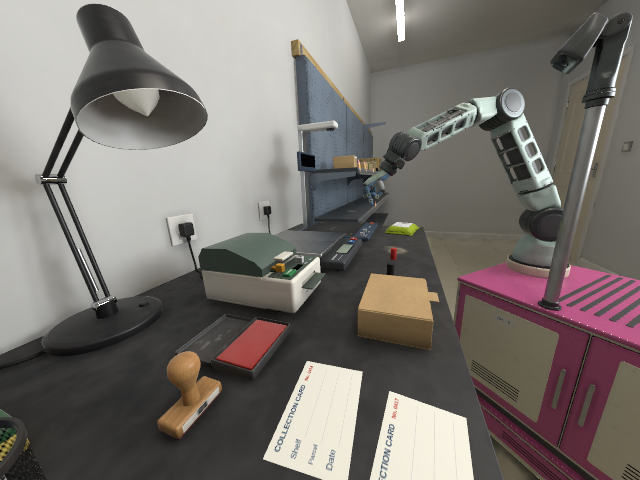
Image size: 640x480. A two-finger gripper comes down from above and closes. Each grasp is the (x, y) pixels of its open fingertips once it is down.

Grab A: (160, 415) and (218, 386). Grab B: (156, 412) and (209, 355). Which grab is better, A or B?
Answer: B

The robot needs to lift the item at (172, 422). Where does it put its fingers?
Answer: [[158, 393], [211, 368]]

